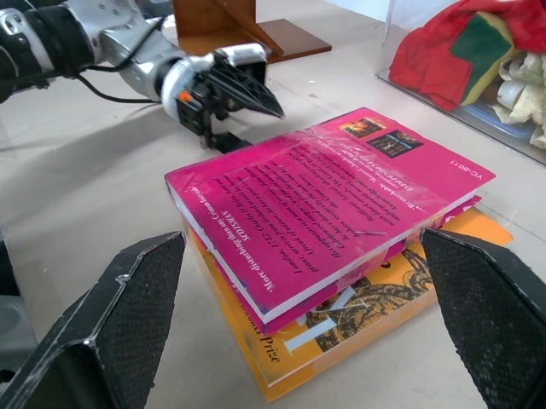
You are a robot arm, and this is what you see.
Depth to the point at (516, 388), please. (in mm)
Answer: Maybe 63mm.
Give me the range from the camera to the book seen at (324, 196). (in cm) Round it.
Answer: Looks like 26cm.
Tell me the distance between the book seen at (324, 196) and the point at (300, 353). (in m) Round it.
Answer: About 0.11m, straight-line.
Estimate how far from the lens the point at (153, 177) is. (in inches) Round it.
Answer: It's about 14in away.
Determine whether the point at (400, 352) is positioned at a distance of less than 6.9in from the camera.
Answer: no
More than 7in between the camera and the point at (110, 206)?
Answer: yes
